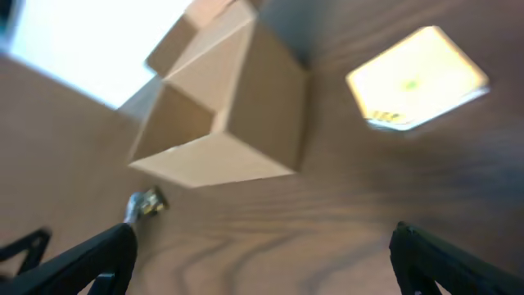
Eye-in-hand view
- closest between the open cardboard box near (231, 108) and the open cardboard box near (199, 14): The open cardboard box near (231, 108).
